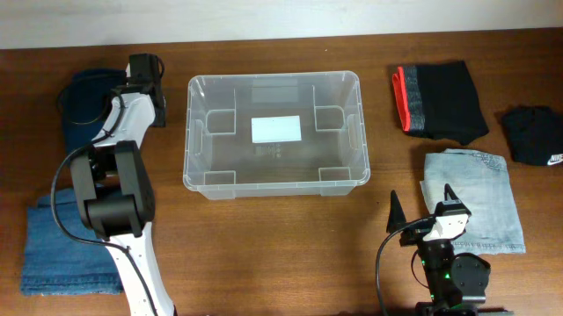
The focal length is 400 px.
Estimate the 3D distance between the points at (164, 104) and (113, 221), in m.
0.297
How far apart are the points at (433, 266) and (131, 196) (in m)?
0.501
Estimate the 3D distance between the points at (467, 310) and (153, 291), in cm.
51.2
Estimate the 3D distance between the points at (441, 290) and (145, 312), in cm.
48.5
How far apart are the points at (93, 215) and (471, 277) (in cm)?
55.7
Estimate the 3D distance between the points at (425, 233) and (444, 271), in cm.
8.4
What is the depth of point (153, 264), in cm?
65.5
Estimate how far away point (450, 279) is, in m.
0.606
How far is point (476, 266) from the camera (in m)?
0.604
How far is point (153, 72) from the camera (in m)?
0.822
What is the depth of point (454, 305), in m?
0.615
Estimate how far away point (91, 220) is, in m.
0.573
